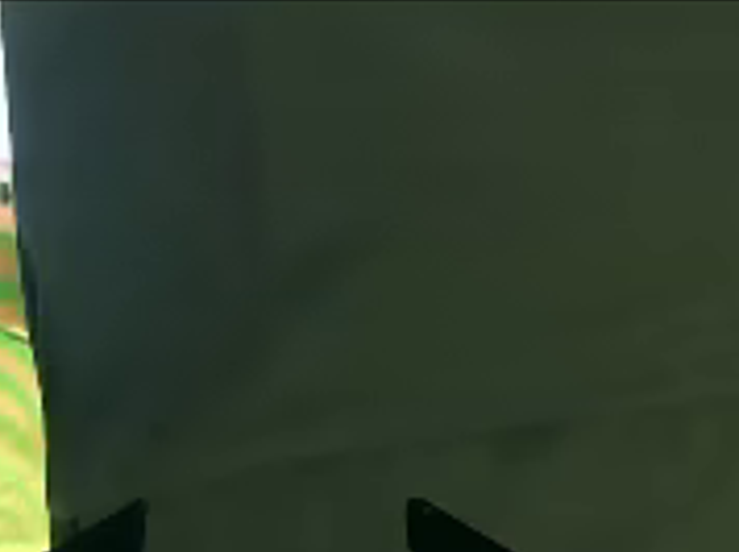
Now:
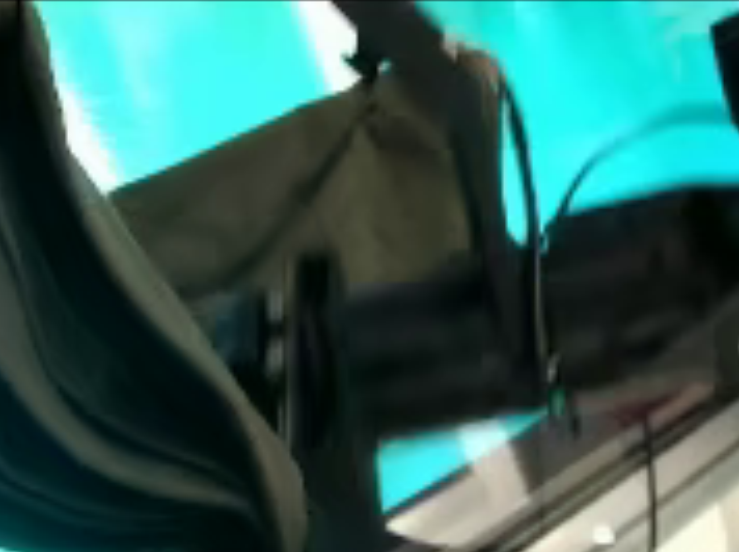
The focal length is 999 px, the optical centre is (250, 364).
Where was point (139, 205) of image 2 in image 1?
out of view
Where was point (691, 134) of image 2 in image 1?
out of view
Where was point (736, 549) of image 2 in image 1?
out of view
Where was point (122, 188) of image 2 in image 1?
out of view
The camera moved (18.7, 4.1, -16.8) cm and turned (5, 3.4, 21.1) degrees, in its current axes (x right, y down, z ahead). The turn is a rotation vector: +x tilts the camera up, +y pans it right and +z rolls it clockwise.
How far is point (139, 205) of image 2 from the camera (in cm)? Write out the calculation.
Same point in image 1: out of view, so can't triangulate
Depth by eye ≈ 47.9 cm
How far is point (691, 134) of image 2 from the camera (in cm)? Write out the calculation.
Same point in image 1: out of view, so can't triangulate
Depth by eye ≈ 71.9 cm
